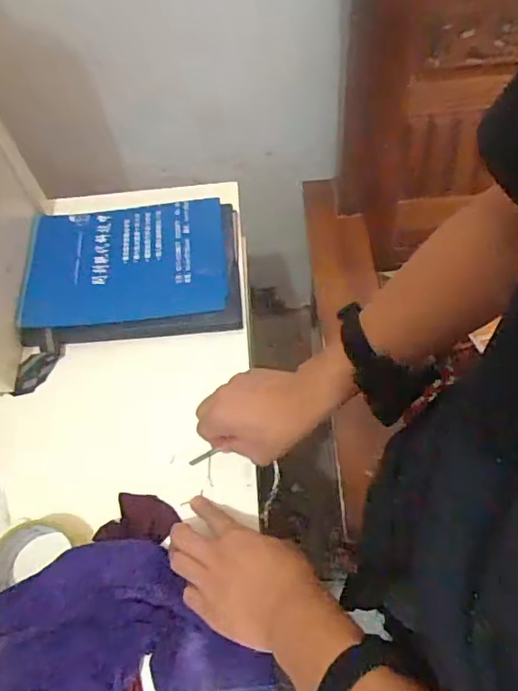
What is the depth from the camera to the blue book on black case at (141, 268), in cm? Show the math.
Edge pixels: (23, 288), (241, 265)
Actual size parallel to the image plane ~ 25.9 cm
Apparent size = sqrt((241 - 23)**2 + (288 - 265)**2) = 219 px
Focal length ~ 540 px
Depth = focal length * actual size / apparent size = 540 * 25.9 / 219 = 63.9 cm
